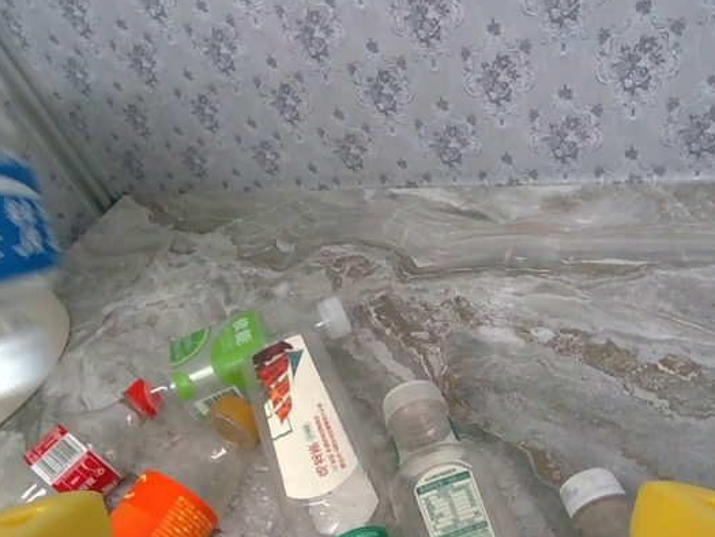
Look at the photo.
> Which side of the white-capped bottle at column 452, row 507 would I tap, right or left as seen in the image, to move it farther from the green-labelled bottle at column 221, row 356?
left
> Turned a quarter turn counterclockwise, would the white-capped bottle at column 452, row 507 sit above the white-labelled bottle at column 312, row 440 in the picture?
yes
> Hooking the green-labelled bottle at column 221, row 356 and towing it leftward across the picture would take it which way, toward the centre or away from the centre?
away from the centre
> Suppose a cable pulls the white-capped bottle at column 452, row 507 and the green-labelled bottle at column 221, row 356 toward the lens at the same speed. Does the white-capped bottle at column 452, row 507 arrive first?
yes
